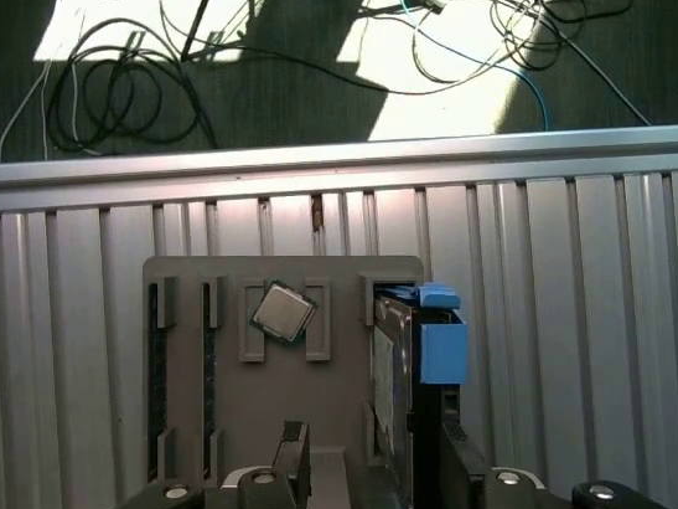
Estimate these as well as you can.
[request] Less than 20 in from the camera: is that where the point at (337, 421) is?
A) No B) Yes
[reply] B
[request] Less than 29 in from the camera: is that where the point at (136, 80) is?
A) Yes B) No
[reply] B
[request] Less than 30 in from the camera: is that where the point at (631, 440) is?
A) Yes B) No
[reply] A
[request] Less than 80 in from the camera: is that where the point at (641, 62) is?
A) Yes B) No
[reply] A
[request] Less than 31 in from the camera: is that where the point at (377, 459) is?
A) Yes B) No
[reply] A
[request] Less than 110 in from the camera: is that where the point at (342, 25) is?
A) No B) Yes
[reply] B
